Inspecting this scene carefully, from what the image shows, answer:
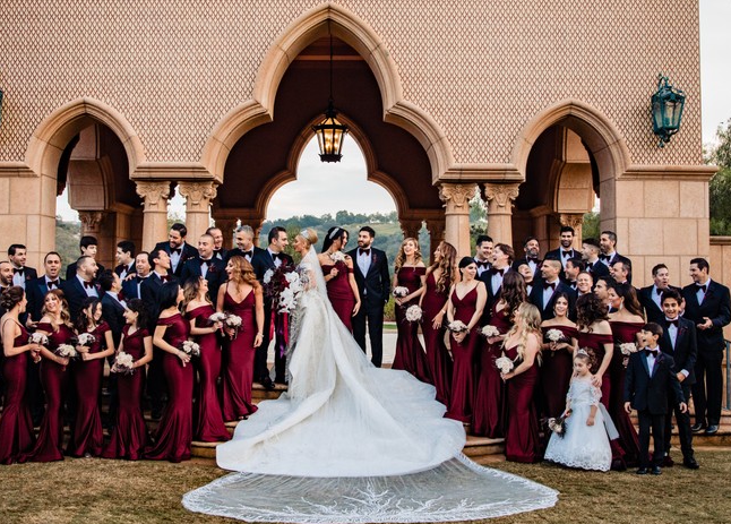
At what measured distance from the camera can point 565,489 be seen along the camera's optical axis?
6487 millimetres

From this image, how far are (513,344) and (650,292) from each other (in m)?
1.96

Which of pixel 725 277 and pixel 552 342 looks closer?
pixel 552 342

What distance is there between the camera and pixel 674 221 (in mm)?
10520

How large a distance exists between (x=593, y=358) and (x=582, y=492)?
4.51ft

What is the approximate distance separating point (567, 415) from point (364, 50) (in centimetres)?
590

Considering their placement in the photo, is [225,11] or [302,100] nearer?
[225,11]

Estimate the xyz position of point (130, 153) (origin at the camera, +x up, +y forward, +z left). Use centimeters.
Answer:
(148, 1037, 319)

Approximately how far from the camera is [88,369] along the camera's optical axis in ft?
24.2

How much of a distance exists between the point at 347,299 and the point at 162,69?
443 cm

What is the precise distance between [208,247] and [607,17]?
6408 mm

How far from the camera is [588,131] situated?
35.6ft

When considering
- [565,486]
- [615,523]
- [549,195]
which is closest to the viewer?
[615,523]

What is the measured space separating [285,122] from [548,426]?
10.5 meters

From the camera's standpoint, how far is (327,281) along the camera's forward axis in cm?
862

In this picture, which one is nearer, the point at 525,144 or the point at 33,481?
the point at 33,481

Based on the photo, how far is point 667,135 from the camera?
34.4 feet

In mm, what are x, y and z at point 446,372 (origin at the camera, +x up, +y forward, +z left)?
(-1229, 8596, -892)

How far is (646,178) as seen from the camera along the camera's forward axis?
10.6 meters

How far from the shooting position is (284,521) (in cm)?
540

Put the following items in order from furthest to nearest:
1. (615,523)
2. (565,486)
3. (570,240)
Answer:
(570,240)
(565,486)
(615,523)

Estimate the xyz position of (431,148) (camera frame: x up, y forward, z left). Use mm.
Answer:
(1571, 10742, -912)

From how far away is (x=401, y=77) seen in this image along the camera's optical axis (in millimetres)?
10607
